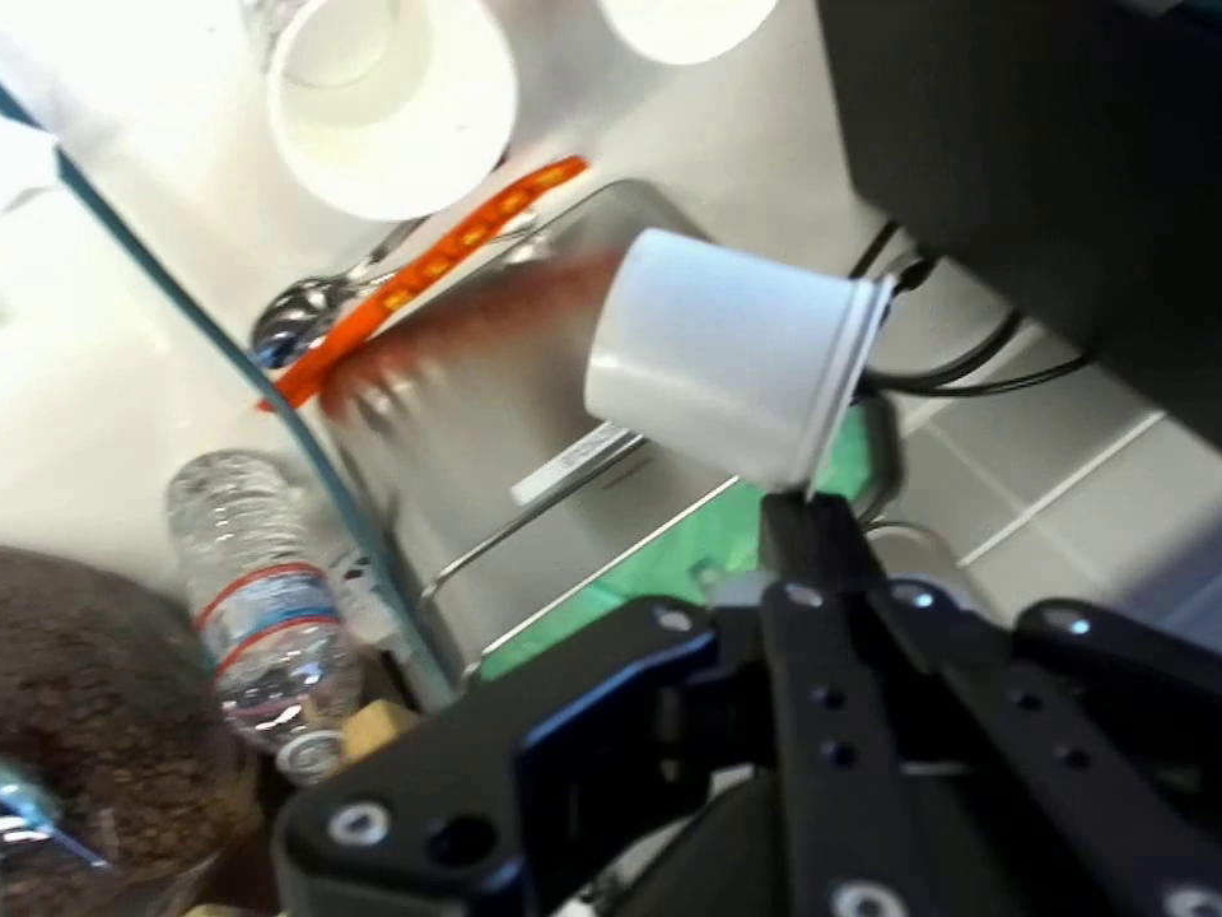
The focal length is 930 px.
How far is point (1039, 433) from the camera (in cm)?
63.9
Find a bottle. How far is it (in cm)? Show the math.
Pixel: (275, 638)
Edges: (201, 640), (330, 591)
Apparent size = sqrt((330 - 201)^2 + (640 - 591)^2) = 138 px
True size: about 6.5 cm
Distance = focal length * true size / apparent size = 930 * 6.5 / 138 = 43.8 cm
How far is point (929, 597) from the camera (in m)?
0.127
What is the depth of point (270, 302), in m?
0.479
